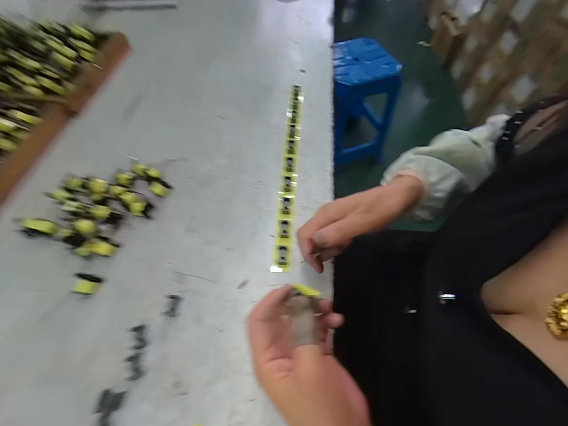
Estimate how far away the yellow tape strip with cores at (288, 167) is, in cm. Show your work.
Edges: (300, 86), (280, 272)
Physical span ≈ 28.9 cm
Span in pixels = sqrt((300 - 280)^2 + (272 - 86)^2) = 187 px
Focal length ≈ 250 px
Depth = focal length * physical span / span in pixels = 250 * 28.9 / 187 = 38.6 cm
